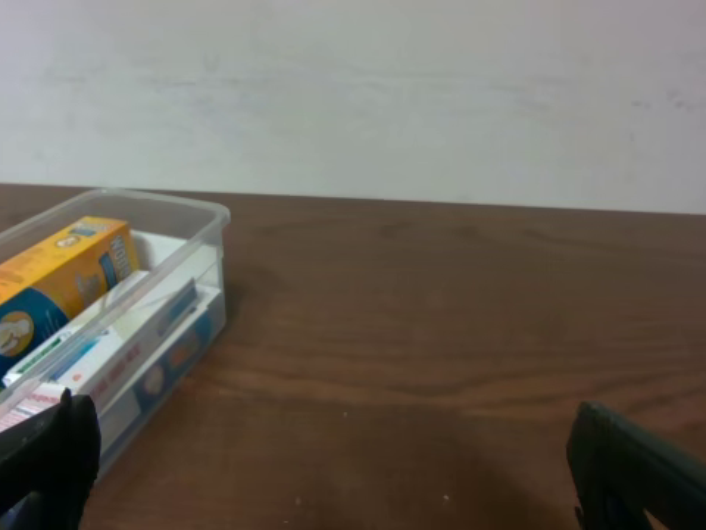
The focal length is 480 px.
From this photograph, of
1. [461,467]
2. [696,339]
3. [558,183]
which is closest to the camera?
[461,467]

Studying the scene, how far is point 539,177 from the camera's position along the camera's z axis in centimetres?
58.3

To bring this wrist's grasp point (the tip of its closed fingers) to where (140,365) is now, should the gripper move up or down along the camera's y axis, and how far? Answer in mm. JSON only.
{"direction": "down", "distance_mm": 27}

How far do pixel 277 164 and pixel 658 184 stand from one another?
46.0 centimetres

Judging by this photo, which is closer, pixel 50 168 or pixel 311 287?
pixel 311 287

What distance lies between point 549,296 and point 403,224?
0.606ft

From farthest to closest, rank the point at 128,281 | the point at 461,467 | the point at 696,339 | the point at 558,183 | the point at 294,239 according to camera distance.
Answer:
the point at 558,183 → the point at 294,239 → the point at 696,339 → the point at 128,281 → the point at 461,467

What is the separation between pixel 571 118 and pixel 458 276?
240mm

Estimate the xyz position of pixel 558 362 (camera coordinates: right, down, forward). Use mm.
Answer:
(154, 74, 366)

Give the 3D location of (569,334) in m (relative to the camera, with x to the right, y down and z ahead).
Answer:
(0.176, 0.057, 0.394)

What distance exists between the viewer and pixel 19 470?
70 millimetres

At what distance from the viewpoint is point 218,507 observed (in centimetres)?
25.7

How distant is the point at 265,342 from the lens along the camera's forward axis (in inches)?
14.74

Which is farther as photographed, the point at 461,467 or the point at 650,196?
the point at 650,196

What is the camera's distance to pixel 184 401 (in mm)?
319

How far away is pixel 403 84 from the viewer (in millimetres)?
536

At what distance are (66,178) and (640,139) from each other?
720 millimetres

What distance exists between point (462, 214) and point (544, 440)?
0.333m

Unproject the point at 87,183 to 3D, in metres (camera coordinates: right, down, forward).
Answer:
(-0.361, -0.111, 0.630)

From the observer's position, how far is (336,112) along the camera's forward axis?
1.829ft

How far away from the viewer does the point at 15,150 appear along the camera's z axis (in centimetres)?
61.3

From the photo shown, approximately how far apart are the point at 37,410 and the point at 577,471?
0.884ft

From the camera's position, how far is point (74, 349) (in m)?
0.241

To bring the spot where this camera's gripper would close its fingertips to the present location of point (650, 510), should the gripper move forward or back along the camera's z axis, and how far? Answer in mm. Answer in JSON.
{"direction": "back", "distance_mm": 20}

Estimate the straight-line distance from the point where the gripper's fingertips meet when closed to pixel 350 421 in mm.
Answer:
225

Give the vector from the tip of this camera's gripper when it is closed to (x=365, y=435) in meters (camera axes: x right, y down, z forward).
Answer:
(0.012, 0.072, 0.206)
